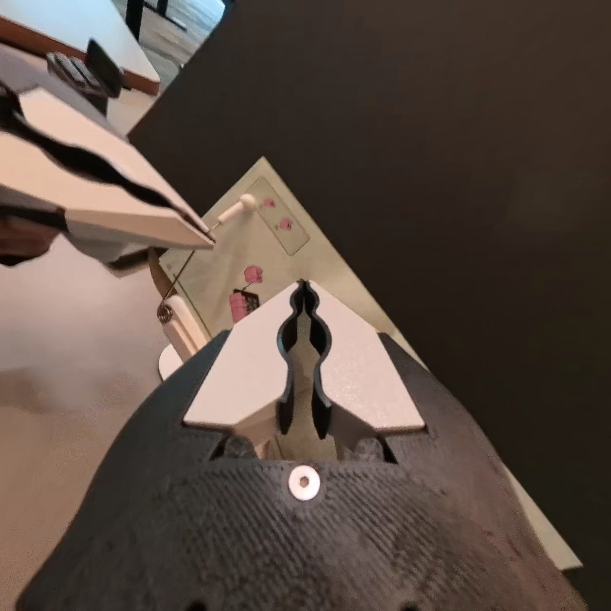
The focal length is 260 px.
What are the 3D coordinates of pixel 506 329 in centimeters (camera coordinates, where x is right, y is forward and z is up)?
(9.4, 12.0, -1.1)

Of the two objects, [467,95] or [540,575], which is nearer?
[540,575]

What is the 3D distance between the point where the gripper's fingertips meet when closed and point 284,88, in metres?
0.119

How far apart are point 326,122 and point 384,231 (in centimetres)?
7.3

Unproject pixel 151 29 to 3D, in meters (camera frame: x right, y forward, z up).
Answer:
(-1.477, 2.455, 2.641)

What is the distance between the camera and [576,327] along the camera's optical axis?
0.111 m

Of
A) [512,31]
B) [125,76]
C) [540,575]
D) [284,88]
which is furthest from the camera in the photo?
[125,76]

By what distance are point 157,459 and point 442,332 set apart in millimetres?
127

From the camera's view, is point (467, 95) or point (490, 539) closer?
point (490, 539)

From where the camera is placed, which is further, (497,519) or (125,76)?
(125,76)

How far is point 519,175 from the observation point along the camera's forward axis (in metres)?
0.119

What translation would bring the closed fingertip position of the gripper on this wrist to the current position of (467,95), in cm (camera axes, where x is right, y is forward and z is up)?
(8.0, -2.7, 8.8)

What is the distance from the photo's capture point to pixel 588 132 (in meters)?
0.109

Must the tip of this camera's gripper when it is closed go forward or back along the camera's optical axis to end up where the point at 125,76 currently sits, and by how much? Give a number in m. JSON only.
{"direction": "forward", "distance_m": 0.368}

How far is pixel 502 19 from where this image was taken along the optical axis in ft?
0.391

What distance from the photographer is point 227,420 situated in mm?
65

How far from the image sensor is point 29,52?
42.6 cm

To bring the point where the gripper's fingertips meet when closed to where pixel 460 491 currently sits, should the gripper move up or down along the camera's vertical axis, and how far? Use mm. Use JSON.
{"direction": "down", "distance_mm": 52}

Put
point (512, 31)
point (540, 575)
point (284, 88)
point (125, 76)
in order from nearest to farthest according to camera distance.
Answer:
point (540, 575), point (512, 31), point (284, 88), point (125, 76)

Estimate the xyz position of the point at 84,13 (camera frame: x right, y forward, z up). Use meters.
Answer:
(-0.460, 0.535, 0.608)

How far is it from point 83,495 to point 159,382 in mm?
99

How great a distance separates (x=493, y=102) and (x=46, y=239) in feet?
0.847

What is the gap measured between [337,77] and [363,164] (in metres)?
0.053

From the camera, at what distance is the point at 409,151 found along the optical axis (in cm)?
13.6

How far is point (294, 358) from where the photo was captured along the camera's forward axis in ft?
0.503

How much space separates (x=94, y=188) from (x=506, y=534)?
18.0 centimetres

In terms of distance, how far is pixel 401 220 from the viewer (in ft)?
0.451
